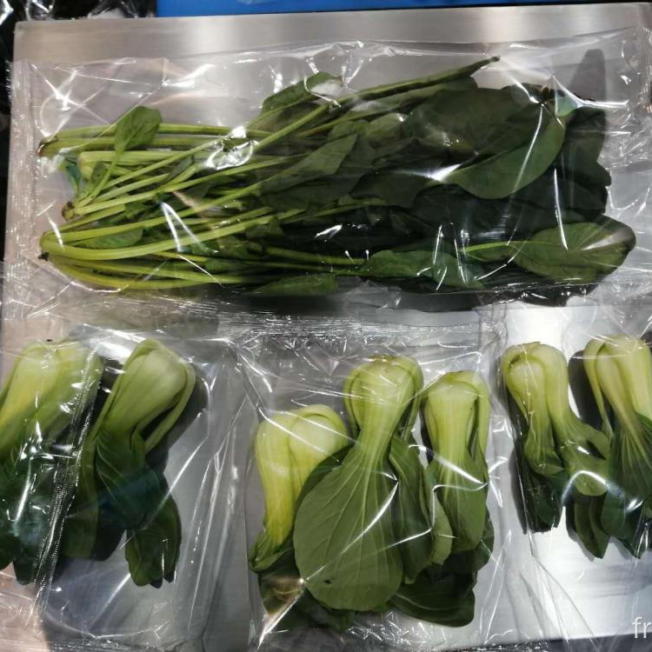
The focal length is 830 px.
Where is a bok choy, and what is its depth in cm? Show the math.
Position in the image: (132, 465)
Endpoints: (134, 582), (151, 340)
Apparent size = √((151 - 134)² + (582 - 340)²) = 243 px
Real size ≈ 15.5 cm
Depth = focal length · real size / apparent size = 830 · 15.5 / 243 = 52.9 cm
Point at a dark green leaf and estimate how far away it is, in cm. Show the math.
Position in the image: (349, 536)
Endpoints: (349, 608), (354, 446)
Apparent size = √((354 - 349)² + (608 - 446)²) = 162 px
Real size ≈ 9.7 cm
Depth = focal length · real size / apparent size = 830 · 9.7 / 162 = 49.7 cm
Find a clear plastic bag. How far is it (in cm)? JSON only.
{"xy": [364, 186], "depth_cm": 54.3}
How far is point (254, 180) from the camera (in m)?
0.553
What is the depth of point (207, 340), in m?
0.582
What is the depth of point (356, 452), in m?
0.517
